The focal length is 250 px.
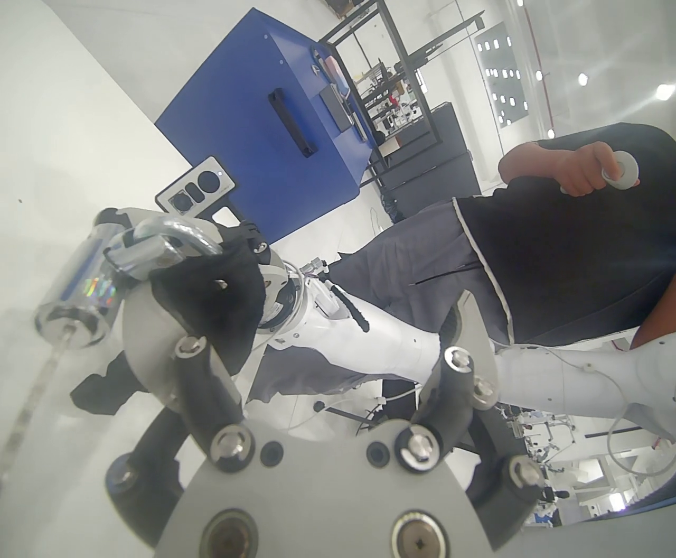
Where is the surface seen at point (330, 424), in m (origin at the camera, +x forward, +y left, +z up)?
(1.546, -0.018, -0.894)

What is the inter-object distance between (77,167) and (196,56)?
1.90 metres

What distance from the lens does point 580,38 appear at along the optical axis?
349.8cm

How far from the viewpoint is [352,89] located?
1547 mm

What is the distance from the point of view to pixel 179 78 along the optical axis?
1.36m

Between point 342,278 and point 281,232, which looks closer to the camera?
point 281,232

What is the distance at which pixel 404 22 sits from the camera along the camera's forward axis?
4.52 metres

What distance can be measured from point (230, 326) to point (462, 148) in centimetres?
469.1

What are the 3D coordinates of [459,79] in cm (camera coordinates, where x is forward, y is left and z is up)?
(471.6, -257.0, 392.7)

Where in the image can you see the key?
(40, 391)

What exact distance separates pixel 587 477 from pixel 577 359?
630.3 cm

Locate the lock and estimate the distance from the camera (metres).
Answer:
(90,286), 0.082 metres

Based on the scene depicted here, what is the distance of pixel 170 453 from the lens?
74 mm

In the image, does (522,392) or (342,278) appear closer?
(522,392)

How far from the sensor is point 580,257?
18.14 inches

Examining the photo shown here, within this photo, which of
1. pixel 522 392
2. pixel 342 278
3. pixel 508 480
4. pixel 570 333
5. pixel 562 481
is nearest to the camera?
pixel 508 480

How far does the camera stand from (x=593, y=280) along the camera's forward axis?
448 mm

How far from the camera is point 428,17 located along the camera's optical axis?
435.7cm

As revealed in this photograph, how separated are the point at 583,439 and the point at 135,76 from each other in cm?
734.7
